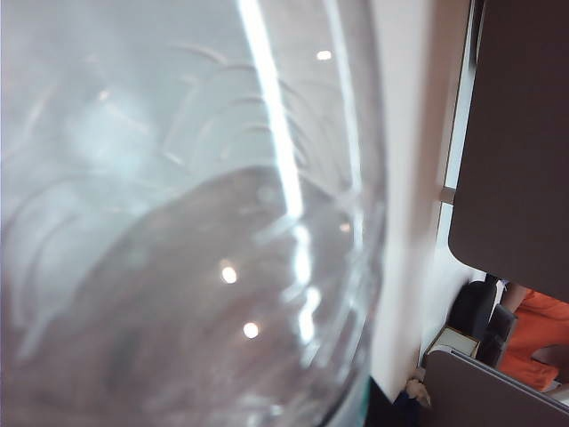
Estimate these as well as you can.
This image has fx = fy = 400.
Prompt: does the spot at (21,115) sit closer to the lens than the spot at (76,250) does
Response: yes

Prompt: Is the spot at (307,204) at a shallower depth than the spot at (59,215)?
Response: no

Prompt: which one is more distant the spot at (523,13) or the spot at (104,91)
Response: spot at (523,13)

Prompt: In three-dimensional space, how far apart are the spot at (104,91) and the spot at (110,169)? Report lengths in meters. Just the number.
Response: 0.037

